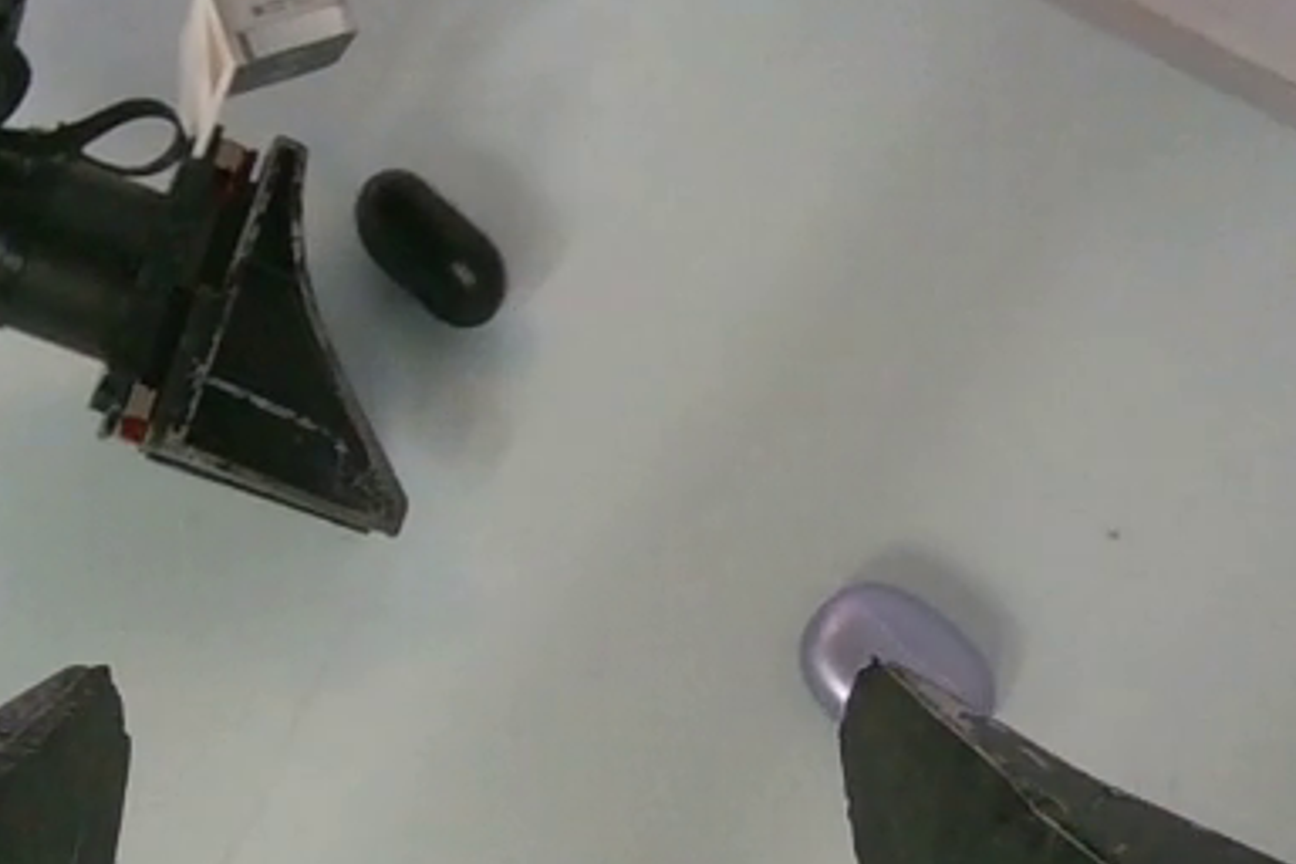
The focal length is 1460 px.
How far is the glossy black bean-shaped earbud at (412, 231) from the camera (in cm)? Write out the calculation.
Physical span: about 6.8 cm
Opposite edges: (365, 184), (494, 313)
Span in the image = sqrt((494 - 365)^2 + (313 - 184)^2) = 182 px
Distance from the camera = focal length * physical span / span in the image = 1460 * 6.8 / 182 = 54.5 cm
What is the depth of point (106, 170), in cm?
42.5
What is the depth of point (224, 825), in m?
0.472
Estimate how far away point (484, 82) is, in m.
0.563
